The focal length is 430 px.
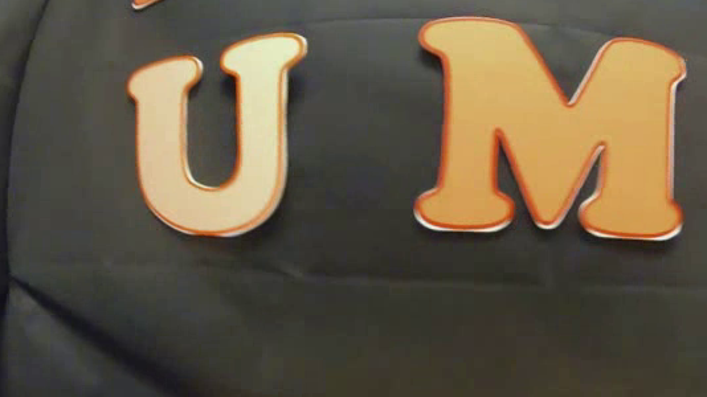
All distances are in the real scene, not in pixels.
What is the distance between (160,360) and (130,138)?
45.2 centimetres

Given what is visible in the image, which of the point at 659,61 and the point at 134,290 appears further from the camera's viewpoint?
the point at 134,290

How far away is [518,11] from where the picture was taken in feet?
1.684

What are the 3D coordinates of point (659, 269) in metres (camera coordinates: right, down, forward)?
(0.453, 0.099, 0.501)

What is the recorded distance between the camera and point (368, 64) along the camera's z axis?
55.6 centimetres

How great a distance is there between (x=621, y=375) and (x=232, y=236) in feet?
2.216

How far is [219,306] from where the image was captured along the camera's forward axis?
64.3 centimetres

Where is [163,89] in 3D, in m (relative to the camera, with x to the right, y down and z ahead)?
(-0.309, -0.214, 0.630)

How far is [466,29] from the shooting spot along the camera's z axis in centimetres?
52.6

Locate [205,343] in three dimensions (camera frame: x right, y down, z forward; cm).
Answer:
(-25.7, 26.8, 64.9)

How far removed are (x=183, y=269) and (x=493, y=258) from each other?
1.598 ft

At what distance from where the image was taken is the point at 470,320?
0.572 m

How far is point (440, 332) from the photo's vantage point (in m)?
0.583

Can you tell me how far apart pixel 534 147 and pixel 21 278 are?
100.3 cm

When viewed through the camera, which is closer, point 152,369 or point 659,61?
point 659,61

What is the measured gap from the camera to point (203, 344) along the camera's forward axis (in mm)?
650

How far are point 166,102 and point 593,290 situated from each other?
0.734m

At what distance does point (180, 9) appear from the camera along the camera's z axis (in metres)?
0.622

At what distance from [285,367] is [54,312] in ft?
1.702

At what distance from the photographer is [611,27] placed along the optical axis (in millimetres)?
491
